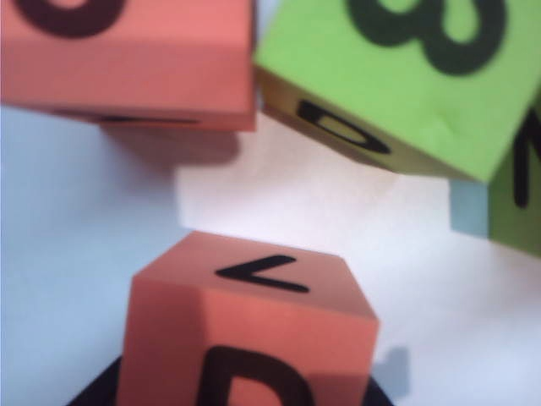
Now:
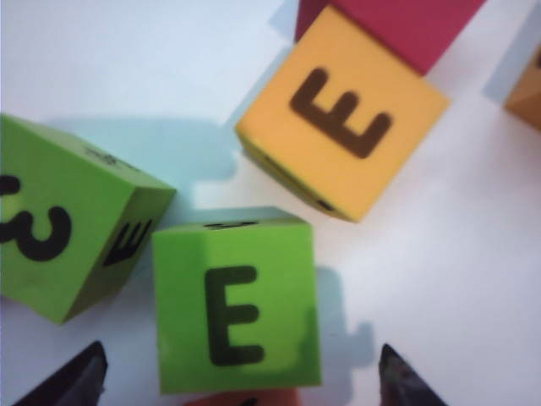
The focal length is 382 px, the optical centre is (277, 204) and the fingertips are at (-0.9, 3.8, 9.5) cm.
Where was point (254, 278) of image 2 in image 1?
out of view
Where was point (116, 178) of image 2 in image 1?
out of view
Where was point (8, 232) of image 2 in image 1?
[408, 26]
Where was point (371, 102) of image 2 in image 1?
out of view
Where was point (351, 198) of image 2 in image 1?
out of view
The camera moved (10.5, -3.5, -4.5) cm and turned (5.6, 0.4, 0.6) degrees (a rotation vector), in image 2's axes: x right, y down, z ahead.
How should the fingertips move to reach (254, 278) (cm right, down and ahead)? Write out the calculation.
In image 1: out of view, so can't triangulate
Depth ≈ 12.2 cm
Right of the camera = (x − centre x) × depth ÷ focal length = (254 − 277) × 12.2 ÷ 382 = -0.7 cm
Down from the camera = (y − centre y) × depth ÷ focal length = (278 − 204) × 12.2 ÷ 382 = 2.4 cm
From the fingertips = (right, down, depth) − fingertips = (-0.7, 2.4, 12.2) − (-0.9, 3.8, 9.5) = (0.2, -1.4, 2.7) cm
Between the fingers? no
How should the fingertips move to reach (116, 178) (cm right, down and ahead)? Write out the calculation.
In image 1: out of view, so can't triangulate
Depth ≈ 12.0 cm
Right of the camera = (x − centre x) × depth ÷ focal length = (116 − 277) × 12.0 ÷ 382 = -5.1 cm
Down from the camera = (y − centre y) × depth ÷ focal length = (178 − 204) × 12.0 ÷ 382 = -0.8 cm
From the fingertips = (right, down, depth) − fingertips = (-5.1, -0.8, 12.0) − (-0.9, 3.8, 9.5) = (-4.2, -4.6, 2.5) cm
Between the fingers? no
